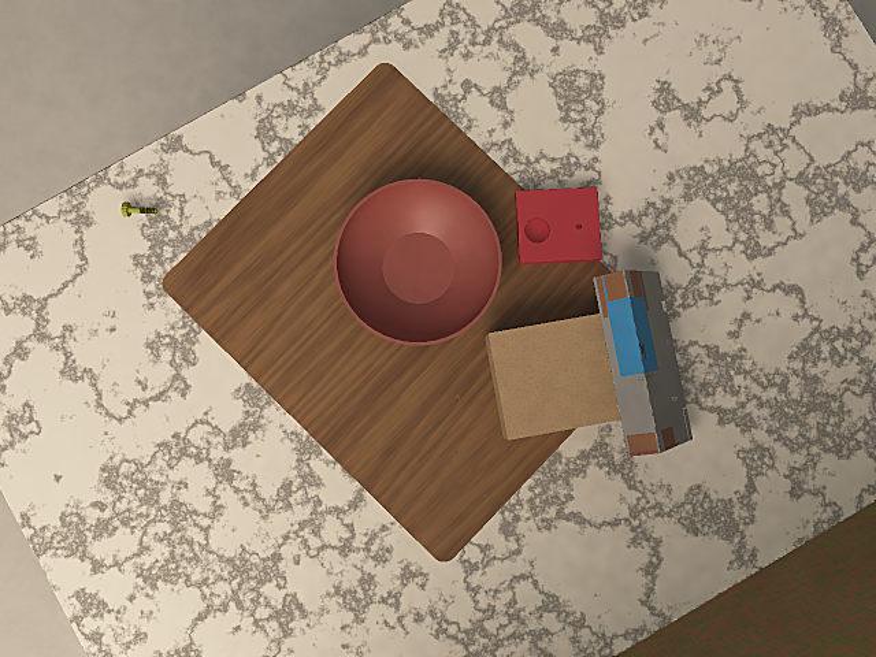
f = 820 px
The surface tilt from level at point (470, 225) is 43°.
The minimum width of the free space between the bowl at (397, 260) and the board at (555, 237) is 1.1 in.
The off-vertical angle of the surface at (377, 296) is 57°.
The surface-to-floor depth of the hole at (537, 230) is 0.3 in.
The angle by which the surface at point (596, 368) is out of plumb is 90°.
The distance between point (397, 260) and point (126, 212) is 10.3 in.
